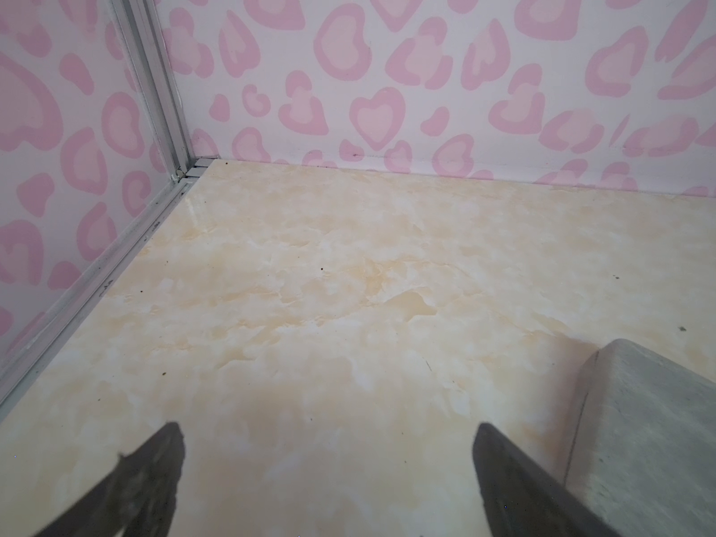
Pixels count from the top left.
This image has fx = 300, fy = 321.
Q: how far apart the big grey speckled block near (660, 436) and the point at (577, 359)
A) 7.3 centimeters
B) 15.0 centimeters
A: A) 7.3 centimeters
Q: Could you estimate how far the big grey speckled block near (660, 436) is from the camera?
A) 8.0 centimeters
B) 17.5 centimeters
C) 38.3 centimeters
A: B) 17.5 centimeters
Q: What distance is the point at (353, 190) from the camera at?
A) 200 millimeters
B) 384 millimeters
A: B) 384 millimeters
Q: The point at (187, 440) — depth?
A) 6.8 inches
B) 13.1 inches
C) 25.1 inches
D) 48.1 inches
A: A) 6.8 inches
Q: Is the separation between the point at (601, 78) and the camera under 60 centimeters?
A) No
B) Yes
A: B) Yes
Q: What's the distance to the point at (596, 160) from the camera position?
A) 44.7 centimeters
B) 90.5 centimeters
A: A) 44.7 centimeters
